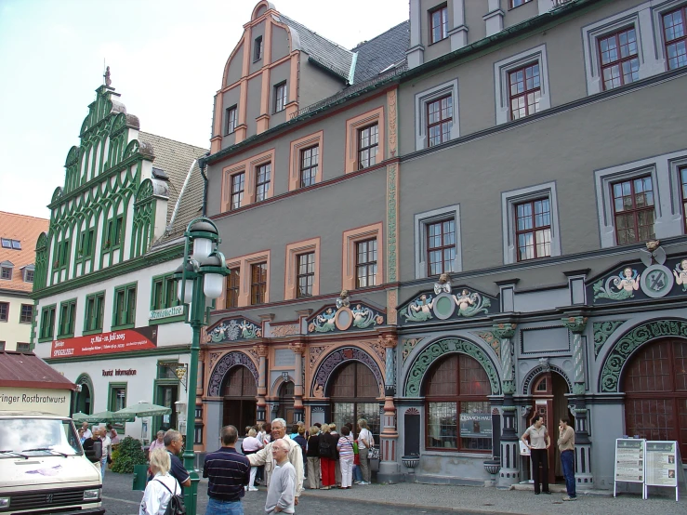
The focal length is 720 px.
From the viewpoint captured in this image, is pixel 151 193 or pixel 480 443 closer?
pixel 480 443

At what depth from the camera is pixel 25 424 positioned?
12250 millimetres

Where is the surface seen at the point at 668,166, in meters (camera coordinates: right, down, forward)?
(7.20, -2.01, 15.86)

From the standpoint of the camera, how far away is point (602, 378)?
1606 centimetres

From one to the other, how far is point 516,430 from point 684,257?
5589mm

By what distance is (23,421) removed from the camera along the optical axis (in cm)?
1227

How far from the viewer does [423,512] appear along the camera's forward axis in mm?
14203

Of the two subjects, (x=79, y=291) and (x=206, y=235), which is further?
(x=79, y=291)

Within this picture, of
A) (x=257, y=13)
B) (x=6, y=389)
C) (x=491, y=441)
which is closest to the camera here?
(x=6, y=389)

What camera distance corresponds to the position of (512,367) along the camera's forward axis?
17531mm

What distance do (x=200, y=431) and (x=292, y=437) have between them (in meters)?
8.61

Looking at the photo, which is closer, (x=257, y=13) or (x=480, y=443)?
(x=480, y=443)

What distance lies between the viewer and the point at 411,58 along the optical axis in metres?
21.8

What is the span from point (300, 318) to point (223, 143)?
30.3 feet

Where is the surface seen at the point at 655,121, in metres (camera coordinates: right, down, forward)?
(7.08, -3.09, 16.25)

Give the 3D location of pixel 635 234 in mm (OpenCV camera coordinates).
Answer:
(6639, -518, 16297)

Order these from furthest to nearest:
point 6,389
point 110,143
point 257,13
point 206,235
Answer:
1. point 110,143
2. point 257,13
3. point 6,389
4. point 206,235

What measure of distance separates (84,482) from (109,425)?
52.1 ft

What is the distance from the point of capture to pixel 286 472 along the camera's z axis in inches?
324

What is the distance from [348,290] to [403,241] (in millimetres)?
2480

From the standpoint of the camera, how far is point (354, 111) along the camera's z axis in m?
23.3

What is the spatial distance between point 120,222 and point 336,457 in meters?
20.5

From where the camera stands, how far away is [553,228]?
17.6 meters
